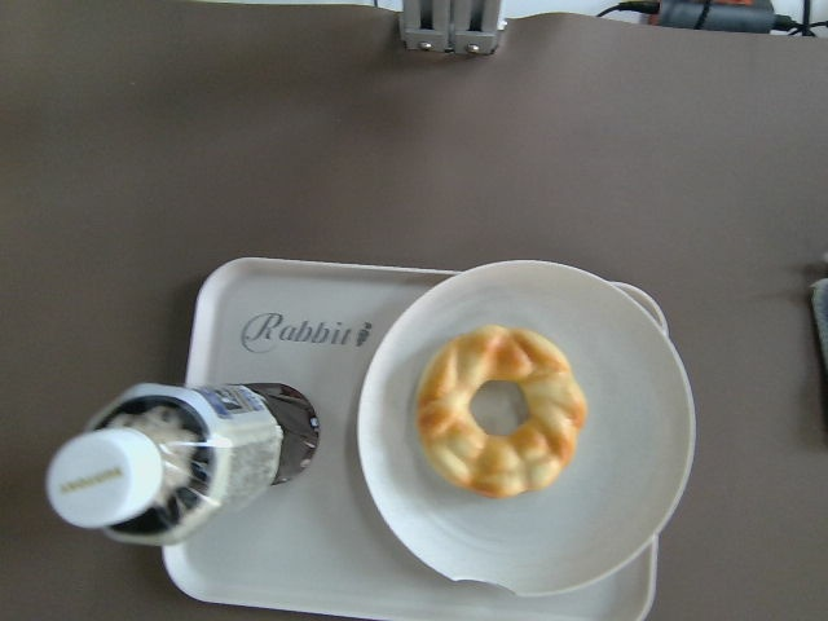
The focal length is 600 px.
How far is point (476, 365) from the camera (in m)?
0.361
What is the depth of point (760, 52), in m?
0.410
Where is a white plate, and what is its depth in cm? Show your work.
Pixel: (545, 542)
Endpoints: (364, 389), (690, 464)
Apparent size = √((690 - 364)² + (464 - 389)²) = 335 px
Physical size ≈ 19.9 cm
Depth = focal length × physical size / apparent size = 600 × 19.9 / 335 = 35.6 cm
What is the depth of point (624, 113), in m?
0.410
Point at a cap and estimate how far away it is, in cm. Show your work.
Pixel: (105, 478)
Endpoints: (94, 433), (116, 523)
Apparent size = √((116 - 94)² + (523 - 433)²) = 93 px
Physical size ≈ 3.3 cm
Depth = focal length × physical size / apparent size = 600 × 3.3 / 93 = 21.3 cm
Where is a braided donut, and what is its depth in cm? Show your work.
Pixel: (498, 466)
Endpoints: (473, 490), (524, 330)
Apparent size = √((524 - 473)² + (490 - 330)²) = 168 px
Physical size ≈ 10.1 cm
Depth = focal length × physical size / apparent size = 600 × 10.1 / 168 = 36.1 cm
